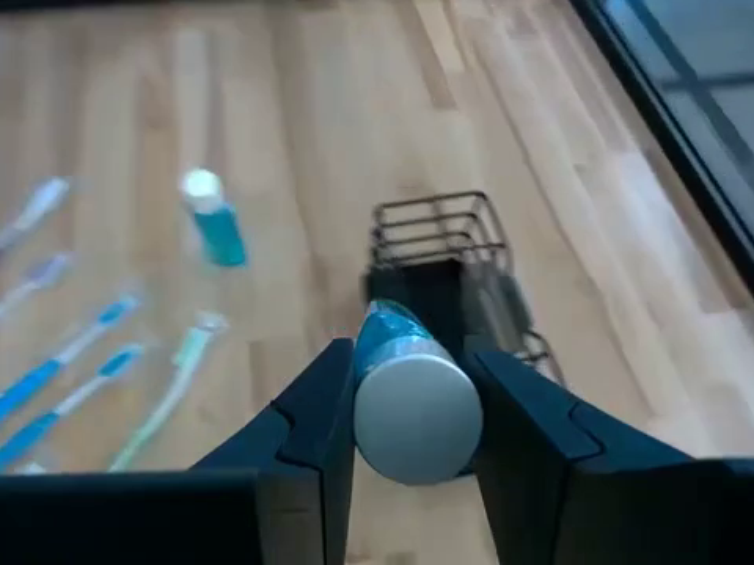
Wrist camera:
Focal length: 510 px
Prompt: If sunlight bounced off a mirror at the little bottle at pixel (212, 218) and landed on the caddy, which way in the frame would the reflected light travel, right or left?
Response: right

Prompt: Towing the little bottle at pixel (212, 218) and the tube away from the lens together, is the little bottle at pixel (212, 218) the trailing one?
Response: no

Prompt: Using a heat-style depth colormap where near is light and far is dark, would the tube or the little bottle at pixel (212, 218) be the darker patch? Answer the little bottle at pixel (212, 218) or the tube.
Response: the little bottle

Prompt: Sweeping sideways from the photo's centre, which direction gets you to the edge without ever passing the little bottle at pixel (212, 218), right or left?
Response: right

